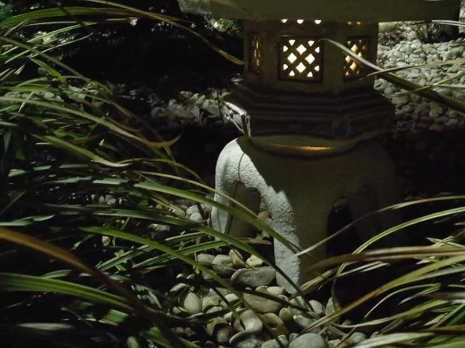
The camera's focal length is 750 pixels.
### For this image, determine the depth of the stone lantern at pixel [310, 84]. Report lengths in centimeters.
121.3 centimeters

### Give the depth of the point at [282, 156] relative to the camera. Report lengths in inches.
49.3 inches

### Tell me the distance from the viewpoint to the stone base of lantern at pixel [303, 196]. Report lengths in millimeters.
1208 millimeters

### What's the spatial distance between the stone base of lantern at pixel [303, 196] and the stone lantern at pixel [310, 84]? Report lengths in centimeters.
18.3 centimeters

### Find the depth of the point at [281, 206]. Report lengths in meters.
1.212 meters

